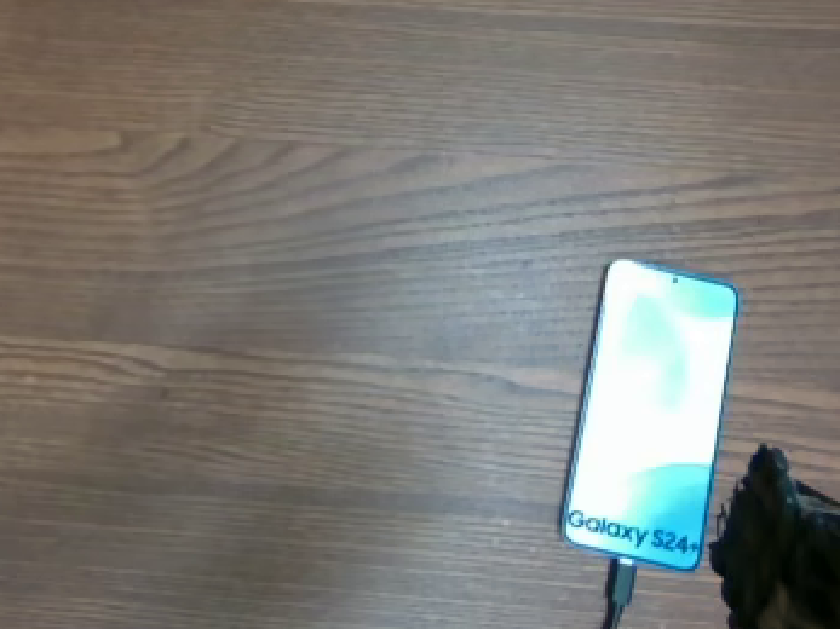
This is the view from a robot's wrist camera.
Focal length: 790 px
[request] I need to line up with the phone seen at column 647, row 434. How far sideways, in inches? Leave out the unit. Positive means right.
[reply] 6.0
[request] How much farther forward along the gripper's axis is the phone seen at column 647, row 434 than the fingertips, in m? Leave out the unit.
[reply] 0.266
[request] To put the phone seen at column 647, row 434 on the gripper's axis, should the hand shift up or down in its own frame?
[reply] down
